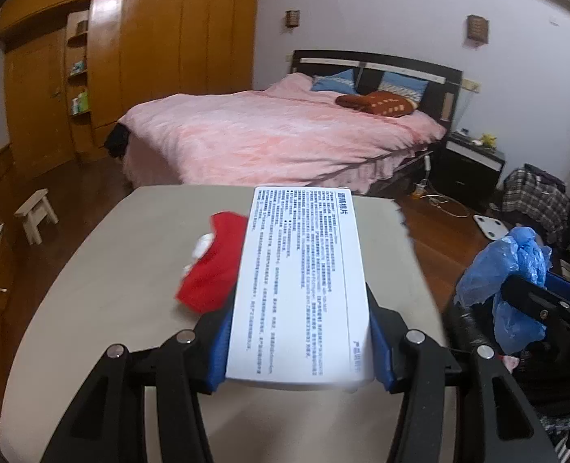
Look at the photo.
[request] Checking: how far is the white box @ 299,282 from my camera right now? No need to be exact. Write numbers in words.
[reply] One hundred one millimetres
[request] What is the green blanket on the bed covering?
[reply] The bed cover is pink, not green.
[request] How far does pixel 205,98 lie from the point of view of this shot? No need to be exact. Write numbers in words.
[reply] One thousand five hundred seventy-eight millimetres
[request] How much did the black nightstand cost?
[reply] I can't tell its price from the photo.
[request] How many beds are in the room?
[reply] One.
